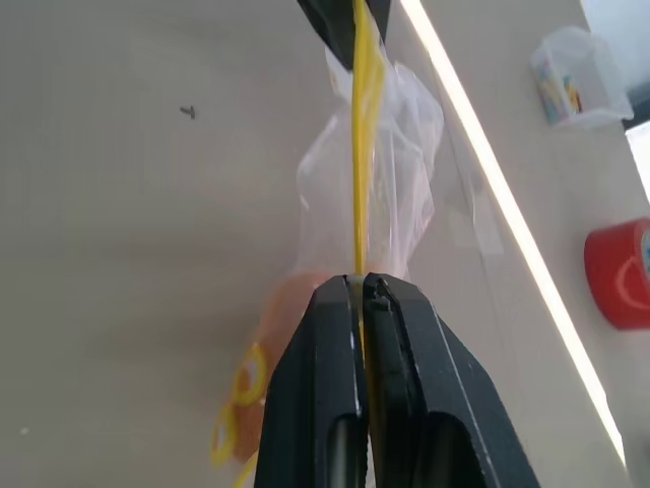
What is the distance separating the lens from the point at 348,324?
0.230 ft

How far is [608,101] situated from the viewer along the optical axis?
0.466 meters

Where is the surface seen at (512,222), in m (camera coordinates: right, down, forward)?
(0.170, -0.020, 0.350)

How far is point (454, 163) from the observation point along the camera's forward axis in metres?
0.326

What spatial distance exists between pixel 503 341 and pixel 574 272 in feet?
0.477

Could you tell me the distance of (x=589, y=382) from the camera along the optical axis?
0.351 meters

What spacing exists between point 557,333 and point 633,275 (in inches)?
4.26

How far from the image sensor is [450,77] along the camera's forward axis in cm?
35.4

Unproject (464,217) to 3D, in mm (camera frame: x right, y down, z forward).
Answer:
(115, -22, 315)

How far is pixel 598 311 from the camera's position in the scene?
39.1 cm

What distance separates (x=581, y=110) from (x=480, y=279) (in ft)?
1.031

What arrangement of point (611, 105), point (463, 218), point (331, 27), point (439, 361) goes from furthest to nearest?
point (611, 105)
point (463, 218)
point (331, 27)
point (439, 361)

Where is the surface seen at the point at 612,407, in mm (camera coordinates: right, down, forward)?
(269, 148, 361)

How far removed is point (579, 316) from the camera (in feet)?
1.215

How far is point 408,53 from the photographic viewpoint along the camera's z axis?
12.97 inches

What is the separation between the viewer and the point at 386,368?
6.4 cm

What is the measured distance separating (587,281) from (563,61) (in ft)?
0.855

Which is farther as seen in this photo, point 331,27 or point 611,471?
point 611,471

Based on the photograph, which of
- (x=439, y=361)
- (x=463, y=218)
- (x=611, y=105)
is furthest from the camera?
(x=611, y=105)

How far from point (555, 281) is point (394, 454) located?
1.192 ft

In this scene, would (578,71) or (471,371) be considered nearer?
(471,371)

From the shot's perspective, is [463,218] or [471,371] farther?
[463,218]
